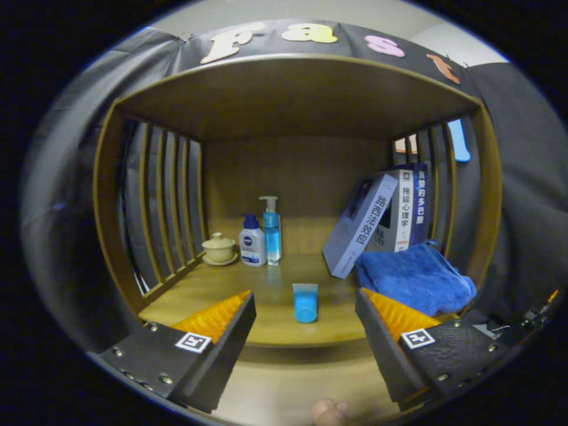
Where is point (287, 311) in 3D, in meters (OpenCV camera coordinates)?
(0.001, 0.181, 0.275)

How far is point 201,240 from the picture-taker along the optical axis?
50.8 centimetres

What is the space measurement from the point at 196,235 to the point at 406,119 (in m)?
0.592

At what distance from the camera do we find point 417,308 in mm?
176

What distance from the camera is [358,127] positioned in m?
0.390

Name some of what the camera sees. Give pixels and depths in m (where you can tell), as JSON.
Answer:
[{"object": "small blue cup", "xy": [305, 301], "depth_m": 0.258}, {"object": "grey book", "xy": [358, 227], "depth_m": 0.357}, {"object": "saucer", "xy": [220, 264], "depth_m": 0.453}, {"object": "blue towel", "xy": [418, 274], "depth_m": 0.242}, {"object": "counter", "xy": [208, 284], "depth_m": 0.364}, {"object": "clear blue pump bottle", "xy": [271, 231]}]

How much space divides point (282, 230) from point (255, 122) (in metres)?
0.334

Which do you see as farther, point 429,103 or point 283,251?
point 283,251

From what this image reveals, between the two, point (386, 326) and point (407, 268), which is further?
point (407, 268)

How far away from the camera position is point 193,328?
8.2cm

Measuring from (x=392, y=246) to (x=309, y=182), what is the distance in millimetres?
287

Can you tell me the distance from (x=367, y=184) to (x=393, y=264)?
0.229 m

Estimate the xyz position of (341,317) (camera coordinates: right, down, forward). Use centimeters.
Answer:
(8.4, 18.3, 24.6)

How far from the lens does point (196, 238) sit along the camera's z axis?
480 millimetres

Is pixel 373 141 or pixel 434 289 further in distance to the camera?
pixel 373 141

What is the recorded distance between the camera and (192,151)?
464 mm

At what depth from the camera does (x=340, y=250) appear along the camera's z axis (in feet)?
1.286

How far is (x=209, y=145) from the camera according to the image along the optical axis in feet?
1.676
